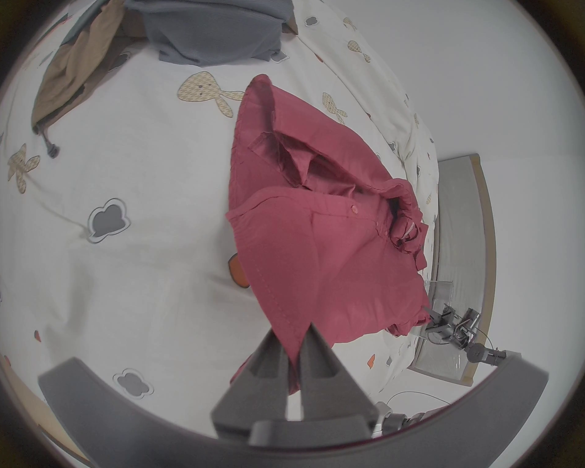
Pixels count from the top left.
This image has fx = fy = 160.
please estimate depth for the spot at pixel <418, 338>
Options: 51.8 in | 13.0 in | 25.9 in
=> 25.9 in
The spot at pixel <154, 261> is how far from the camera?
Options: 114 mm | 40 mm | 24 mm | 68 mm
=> 114 mm
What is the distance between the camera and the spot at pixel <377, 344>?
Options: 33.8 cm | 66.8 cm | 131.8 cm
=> 33.8 cm
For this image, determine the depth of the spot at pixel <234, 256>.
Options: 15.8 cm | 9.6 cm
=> 15.8 cm
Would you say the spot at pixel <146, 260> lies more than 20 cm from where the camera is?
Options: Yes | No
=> No
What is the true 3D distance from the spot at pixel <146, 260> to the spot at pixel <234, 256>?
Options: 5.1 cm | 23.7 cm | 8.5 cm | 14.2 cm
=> 8.5 cm
